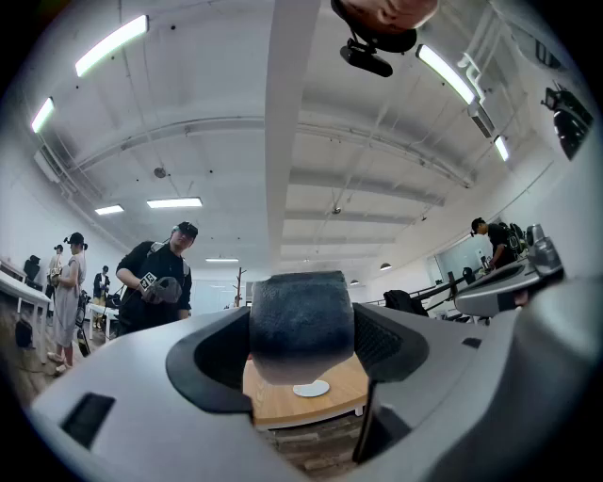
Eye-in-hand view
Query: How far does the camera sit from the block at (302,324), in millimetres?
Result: 83
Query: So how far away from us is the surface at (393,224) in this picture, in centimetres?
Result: 518.8
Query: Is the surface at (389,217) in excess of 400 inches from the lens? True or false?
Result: false
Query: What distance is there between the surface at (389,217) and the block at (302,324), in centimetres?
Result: 589.9
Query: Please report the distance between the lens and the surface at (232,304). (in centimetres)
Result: 494.0
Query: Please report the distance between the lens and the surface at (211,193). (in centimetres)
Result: 310.9
